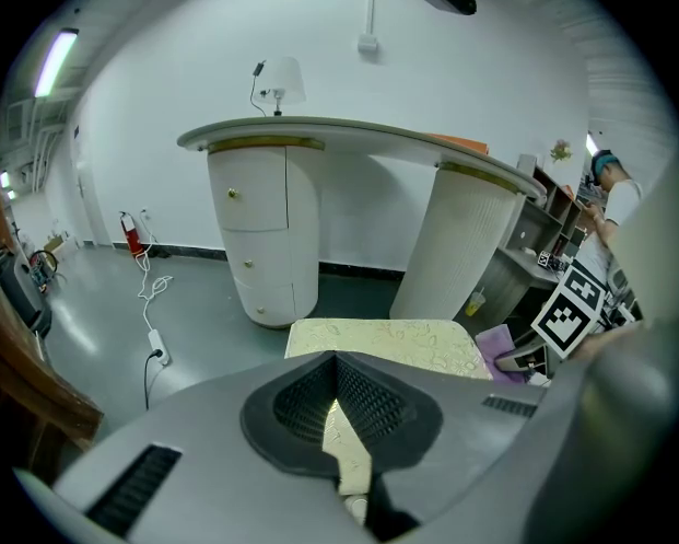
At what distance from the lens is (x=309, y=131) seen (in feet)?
0.934

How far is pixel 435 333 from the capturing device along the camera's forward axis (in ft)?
0.875

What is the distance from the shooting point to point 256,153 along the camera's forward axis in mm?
325

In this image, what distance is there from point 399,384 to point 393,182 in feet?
3.067

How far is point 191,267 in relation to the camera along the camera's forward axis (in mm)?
988

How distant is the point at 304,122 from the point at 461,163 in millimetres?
393

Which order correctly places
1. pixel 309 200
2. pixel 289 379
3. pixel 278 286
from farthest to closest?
pixel 278 286 > pixel 309 200 > pixel 289 379

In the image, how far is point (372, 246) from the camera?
101.2 centimetres

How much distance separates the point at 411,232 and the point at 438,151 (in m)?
0.689

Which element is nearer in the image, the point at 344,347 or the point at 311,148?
the point at 344,347

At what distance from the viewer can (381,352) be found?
0.230 meters

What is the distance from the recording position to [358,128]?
0.895ft

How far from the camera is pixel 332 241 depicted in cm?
100.5

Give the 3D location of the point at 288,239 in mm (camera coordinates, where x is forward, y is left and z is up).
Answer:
(497, 160, 102)

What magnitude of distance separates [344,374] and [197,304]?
1.044 m

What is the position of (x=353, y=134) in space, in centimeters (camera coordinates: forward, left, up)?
(28.3, -3.1, 28.4)

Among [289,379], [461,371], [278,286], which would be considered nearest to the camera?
[289,379]

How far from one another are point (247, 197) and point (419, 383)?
0.487 meters

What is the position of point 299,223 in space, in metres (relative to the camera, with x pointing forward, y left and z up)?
(0.495, 0.126, 0.150)

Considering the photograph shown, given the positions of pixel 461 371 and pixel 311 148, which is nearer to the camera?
pixel 461 371

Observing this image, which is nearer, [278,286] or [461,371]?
[461,371]

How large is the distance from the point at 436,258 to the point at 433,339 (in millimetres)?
348

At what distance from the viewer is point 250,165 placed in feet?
1.109
